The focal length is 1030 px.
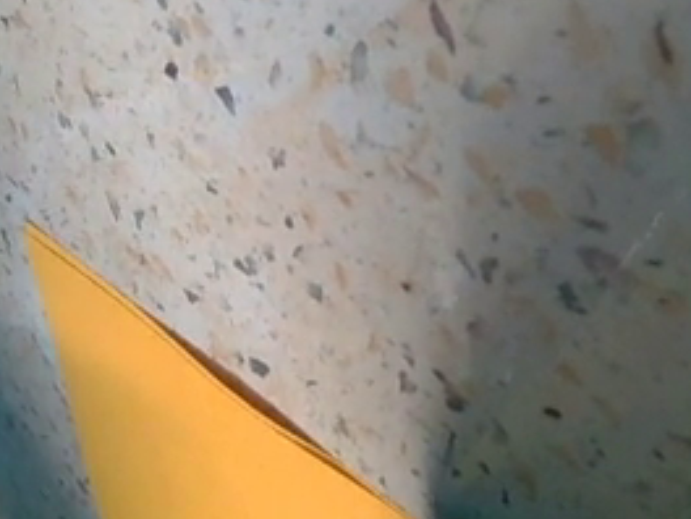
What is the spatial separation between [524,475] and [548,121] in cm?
3.1

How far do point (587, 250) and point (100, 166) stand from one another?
7.0 cm

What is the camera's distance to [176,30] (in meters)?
0.092

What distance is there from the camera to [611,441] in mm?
71

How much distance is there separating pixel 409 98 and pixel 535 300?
0.054ft

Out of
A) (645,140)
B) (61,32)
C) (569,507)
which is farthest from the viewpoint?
(61,32)

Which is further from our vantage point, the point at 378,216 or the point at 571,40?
the point at 378,216

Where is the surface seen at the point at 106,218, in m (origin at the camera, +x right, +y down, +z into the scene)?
(-0.028, -0.005, 0.123)

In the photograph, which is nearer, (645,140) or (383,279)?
(645,140)

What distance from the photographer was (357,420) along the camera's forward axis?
97 mm

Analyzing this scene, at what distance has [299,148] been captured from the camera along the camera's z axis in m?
0.085

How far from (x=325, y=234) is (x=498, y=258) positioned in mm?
20

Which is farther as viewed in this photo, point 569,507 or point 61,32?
point 61,32

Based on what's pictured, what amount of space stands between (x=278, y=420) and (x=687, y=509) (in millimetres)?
52

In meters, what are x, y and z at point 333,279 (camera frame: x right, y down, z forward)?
(-0.001, 0.002, 0.090)

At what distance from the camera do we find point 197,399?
0.411 ft

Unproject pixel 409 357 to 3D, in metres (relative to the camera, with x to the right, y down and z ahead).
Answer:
(0.005, 0.008, 0.086)

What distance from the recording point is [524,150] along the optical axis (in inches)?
2.57

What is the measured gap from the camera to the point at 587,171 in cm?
6.2

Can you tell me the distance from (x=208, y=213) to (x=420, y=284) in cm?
3.0

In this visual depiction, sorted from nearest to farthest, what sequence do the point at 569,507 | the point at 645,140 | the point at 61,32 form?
the point at 645,140, the point at 569,507, the point at 61,32

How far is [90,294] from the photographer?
0.138 m

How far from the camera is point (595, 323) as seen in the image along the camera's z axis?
0.067 meters
